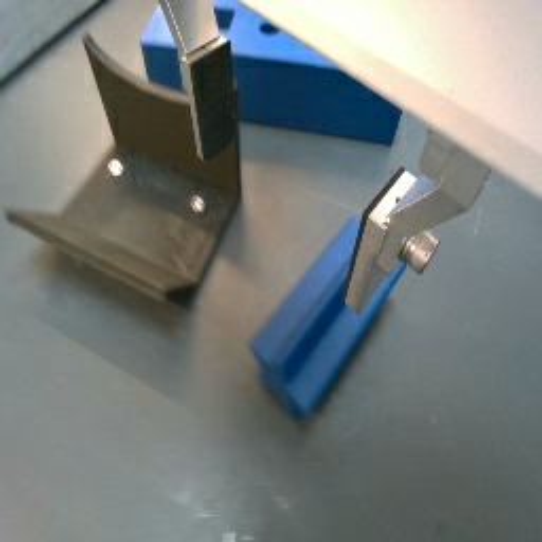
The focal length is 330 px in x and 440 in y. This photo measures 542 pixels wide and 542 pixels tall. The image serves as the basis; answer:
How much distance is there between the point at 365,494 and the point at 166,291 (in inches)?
5.39

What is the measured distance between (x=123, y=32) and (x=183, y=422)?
13.87 inches

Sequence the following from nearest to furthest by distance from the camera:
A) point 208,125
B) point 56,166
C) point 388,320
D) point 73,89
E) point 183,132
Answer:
point 208,125 < point 388,320 < point 183,132 < point 56,166 < point 73,89

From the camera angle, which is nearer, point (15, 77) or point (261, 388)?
point (261, 388)

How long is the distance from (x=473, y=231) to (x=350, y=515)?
18.9cm

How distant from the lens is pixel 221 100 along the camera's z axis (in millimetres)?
157

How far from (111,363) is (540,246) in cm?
31.8

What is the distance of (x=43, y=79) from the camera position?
33.7 cm

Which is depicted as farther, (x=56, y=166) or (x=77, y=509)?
(x=56, y=166)

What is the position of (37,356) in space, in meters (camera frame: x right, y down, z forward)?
(-0.144, 0.041, 0.207)

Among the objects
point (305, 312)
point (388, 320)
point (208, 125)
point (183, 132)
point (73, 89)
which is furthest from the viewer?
point (73, 89)

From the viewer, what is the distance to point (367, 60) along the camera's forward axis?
0.226 ft

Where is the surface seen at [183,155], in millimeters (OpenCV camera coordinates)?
(-65, -68, 261)

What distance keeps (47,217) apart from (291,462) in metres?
0.20

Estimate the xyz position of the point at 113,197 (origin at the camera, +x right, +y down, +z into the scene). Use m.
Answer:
(-0.119, -0.043, 0.257)

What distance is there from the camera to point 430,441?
18.8 centimetres

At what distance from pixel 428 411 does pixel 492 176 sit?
18.4 cm

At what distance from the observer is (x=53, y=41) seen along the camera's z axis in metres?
0.37

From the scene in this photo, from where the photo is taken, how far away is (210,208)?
254 millimetres

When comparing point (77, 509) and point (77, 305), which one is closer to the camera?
point (77, 509)

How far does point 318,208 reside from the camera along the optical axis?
265mm

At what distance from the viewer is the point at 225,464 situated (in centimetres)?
18.2

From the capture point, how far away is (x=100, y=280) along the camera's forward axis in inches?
9.14
